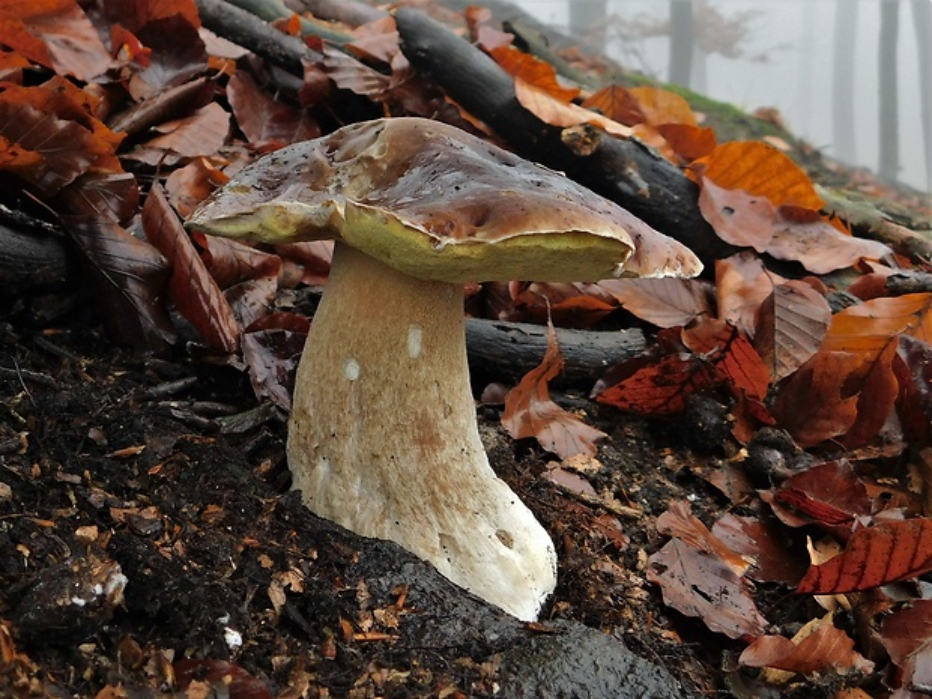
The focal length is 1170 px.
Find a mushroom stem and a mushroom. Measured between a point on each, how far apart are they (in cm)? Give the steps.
Mushroom stem: at (409, 435), depth ≈ 33.4 cm
Mushroom: at (414, 329), depth ≈ 33.1 cm
Gap in the image plane ≈ 3.0 cm
Depth gap = 33.4 - 33.1 = 0.3 cm
Straight-line distance = √(gap in the image plane² + depth gap²) = √(3.0² + 0.3²) = 3.0 cm
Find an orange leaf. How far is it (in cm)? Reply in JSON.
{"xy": [190, 275], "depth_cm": 37.3}
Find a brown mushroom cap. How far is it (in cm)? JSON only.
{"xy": [441, 208], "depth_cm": 28.2}
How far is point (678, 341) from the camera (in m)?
0.453
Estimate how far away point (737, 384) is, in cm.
43.1
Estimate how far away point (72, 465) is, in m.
0.312
